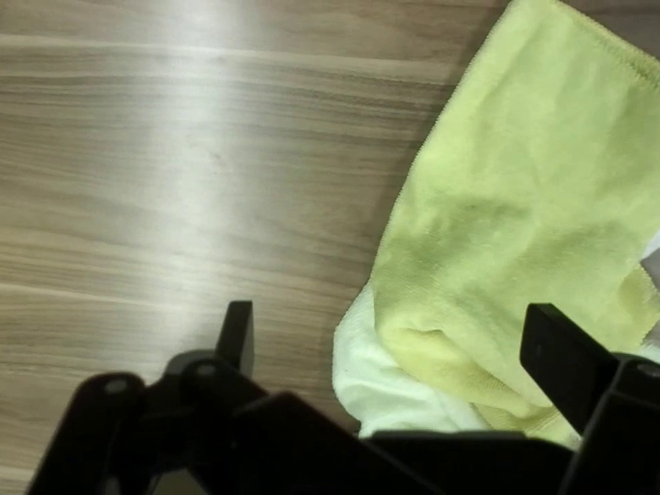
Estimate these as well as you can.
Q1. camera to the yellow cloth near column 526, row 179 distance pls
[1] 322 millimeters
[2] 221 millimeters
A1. [1]

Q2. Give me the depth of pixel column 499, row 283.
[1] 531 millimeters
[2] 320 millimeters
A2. [2]

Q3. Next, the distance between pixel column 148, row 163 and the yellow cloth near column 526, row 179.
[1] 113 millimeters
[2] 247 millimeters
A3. [2]

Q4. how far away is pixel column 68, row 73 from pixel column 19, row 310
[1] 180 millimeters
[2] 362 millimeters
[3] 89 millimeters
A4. [1]

